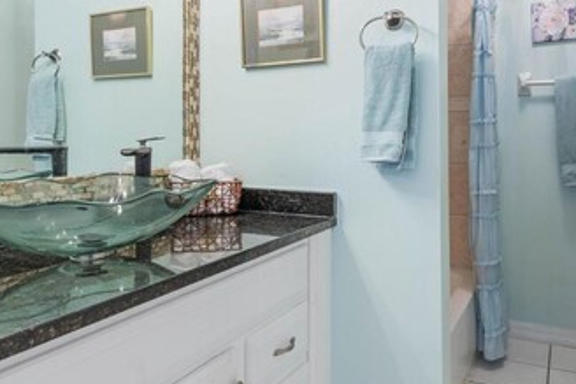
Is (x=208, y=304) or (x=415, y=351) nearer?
(x=208, y=304)

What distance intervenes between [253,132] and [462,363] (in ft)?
4.91

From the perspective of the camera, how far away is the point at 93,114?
1578 millimetres

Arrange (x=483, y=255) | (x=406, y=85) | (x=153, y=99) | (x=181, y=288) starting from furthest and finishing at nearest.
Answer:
1. (x=483, y=255)
2. (x=153, y=99)
3. (x=406, y=85)
4. (x=181, y=288)

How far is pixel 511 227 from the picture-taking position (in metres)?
3.03

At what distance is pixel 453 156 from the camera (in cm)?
280

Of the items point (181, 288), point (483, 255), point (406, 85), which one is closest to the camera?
point (181, 288)

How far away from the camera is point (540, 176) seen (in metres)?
2.92

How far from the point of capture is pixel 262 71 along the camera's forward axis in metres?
1.78

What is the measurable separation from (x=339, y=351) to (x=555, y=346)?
1.81 m

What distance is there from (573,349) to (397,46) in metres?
2.27

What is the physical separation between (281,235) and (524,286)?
2.20m

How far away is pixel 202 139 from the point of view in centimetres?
193

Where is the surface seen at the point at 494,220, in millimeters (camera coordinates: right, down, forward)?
(1019, 128, 2567)

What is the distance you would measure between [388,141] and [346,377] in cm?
80

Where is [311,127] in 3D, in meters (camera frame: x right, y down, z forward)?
(0.08, -0.22, 1.72)

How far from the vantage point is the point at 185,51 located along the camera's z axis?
1833 mm

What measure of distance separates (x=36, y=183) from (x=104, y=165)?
0.26 m

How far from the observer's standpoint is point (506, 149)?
2.99 m

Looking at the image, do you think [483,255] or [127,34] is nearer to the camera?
[127,34]

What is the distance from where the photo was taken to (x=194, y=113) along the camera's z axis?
189cm

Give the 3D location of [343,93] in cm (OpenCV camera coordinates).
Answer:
(18, -32, 165)
